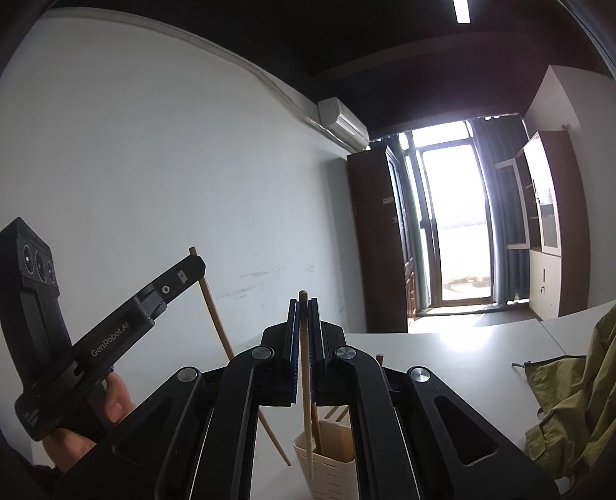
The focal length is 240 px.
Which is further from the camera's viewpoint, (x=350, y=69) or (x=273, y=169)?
(x=350, y=69)

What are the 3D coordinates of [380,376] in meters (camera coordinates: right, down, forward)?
(0.023, 0.039, 0.064)

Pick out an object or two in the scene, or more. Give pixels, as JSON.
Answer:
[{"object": "holder", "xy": [335, 469]}, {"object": "green cloth", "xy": [573, 400]}]

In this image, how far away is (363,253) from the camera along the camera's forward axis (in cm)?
231.0

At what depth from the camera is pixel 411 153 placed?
295.2cm

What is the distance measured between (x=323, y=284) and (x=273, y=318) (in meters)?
0.570

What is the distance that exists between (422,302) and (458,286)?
0.590 meters

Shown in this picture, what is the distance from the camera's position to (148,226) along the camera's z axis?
71.6 centimetres

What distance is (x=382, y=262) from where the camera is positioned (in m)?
2.213

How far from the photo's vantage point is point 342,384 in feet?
0.223

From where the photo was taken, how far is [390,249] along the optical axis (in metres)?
2.149

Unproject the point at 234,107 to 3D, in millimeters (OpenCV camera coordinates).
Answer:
(-407, -805, 1100)

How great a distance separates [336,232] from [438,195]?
1882mm

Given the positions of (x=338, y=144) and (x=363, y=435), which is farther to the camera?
(x=338, y=144)

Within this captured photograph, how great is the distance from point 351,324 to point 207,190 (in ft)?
5.407

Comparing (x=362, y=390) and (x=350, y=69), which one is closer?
(x=362, y=390)

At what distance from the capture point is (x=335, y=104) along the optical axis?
1864 mm

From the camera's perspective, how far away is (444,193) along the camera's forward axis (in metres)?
2.766
